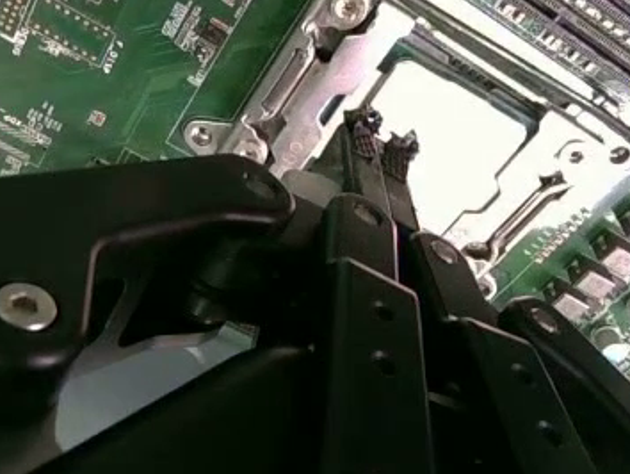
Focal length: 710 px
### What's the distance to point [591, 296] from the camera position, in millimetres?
Approximately 207 mm.

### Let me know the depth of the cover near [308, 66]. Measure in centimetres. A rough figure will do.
Its depth is about 17 cm.

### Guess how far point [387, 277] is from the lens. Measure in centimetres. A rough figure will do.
Close to 11 cm.

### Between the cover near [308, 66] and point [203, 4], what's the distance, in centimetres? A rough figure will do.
approx 3 cm

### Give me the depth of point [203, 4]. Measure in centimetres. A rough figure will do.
16 cm.

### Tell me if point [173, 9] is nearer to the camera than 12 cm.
No

